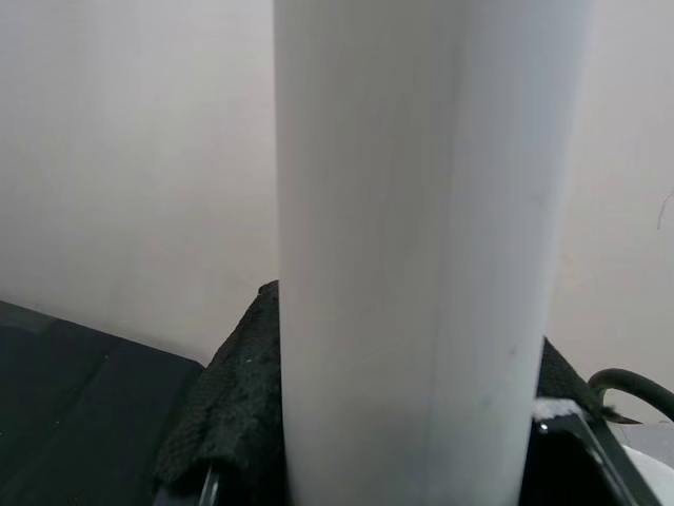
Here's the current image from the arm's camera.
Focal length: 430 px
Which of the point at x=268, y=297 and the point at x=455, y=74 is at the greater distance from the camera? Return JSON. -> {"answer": "point at x=268, y=297"}
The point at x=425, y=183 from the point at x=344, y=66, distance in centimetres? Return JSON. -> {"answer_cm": 1.7}
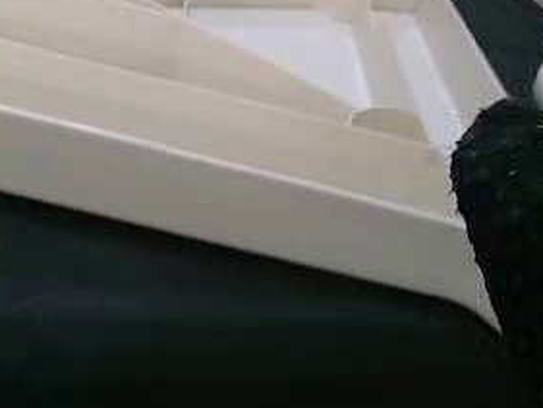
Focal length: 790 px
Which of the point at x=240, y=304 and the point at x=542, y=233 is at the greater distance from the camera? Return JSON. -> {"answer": "point at x=240, y=304"}
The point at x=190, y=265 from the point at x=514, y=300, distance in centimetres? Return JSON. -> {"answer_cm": 14.8}
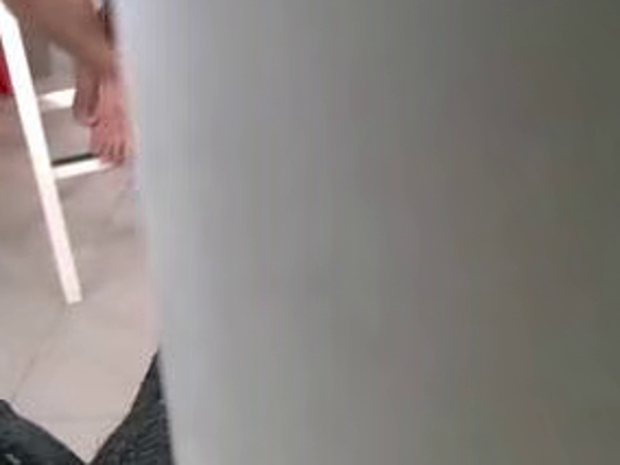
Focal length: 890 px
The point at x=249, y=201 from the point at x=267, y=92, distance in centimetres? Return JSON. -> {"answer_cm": 0.7}
